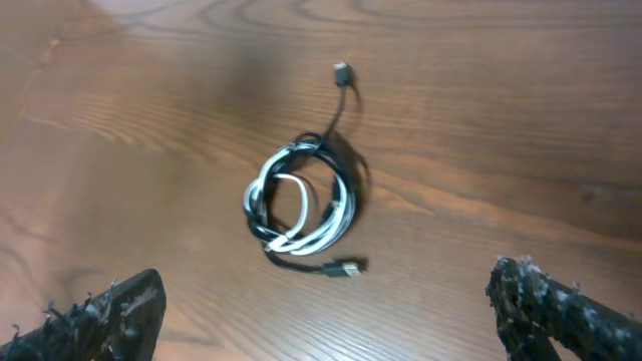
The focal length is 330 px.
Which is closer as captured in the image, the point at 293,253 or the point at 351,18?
the point at 293,253

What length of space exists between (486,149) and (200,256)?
0.320m

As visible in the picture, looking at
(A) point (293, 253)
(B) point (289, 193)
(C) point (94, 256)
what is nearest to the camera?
(A) point (293, 253)

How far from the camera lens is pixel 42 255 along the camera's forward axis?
0.512m

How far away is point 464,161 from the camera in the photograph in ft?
0.938

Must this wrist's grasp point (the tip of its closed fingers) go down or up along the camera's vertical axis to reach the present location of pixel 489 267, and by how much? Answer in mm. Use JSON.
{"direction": "down", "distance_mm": 34}

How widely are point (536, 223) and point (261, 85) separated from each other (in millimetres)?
341

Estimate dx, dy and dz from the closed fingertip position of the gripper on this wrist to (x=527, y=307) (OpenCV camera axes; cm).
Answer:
(5.0, -0.4, -1.7)

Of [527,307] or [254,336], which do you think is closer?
[527,307]

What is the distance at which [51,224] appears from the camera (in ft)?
1.746

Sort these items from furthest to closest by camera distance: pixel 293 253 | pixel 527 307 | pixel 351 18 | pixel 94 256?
pixel 94 256 → pixel 351 18 → pixel 293 253 → pixel 527 307

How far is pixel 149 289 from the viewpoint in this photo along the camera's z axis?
0.088 meters

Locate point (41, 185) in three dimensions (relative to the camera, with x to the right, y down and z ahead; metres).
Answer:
(-0.504, 0.011, 0.588)

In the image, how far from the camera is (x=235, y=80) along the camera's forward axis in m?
0.455

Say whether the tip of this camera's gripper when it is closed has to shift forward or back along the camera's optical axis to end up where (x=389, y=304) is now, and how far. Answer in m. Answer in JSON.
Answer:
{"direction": "forward", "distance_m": 0.178}

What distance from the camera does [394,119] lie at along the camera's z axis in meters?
0.329

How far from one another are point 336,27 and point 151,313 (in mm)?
397

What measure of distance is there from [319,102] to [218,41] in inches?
9.37

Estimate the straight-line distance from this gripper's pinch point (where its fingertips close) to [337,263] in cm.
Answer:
21.3

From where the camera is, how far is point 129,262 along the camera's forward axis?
42.3 cm

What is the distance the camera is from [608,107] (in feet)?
0.831

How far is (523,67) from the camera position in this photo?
29.2 centimetres

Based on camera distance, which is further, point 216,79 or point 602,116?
point 216,79

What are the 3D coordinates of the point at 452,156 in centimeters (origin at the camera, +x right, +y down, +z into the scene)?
(12.1, -2.0, 29.1)

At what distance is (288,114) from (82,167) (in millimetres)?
401

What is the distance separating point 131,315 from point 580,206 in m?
0.289

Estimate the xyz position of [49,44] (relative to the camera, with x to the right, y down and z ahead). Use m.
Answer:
(-0.664, -0.332, 0.797)
